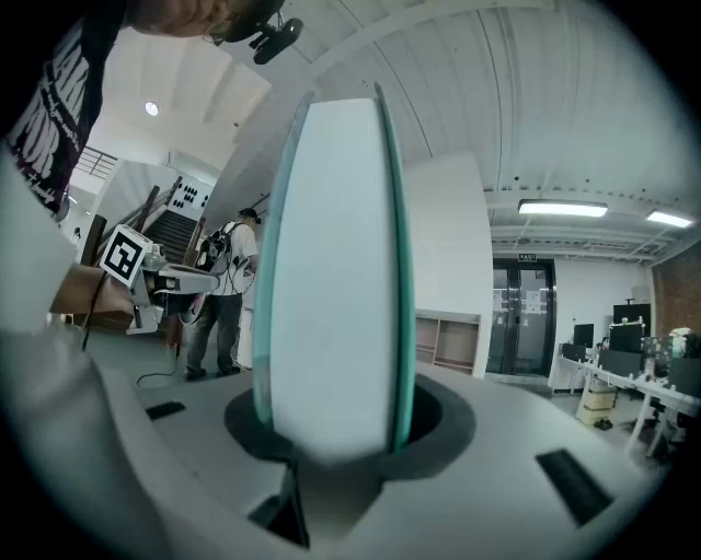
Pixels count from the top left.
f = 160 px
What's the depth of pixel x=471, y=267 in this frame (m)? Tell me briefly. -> Approximately 1.04 m.
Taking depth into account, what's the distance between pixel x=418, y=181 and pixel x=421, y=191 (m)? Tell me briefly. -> Roughly 0.15 m in a straight line.
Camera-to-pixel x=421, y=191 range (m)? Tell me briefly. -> About 1.41 m from the camera.
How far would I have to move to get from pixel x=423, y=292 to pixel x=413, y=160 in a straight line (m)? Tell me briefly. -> Looks like 1.45 m.
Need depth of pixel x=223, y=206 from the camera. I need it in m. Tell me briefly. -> That's 2.69 m.
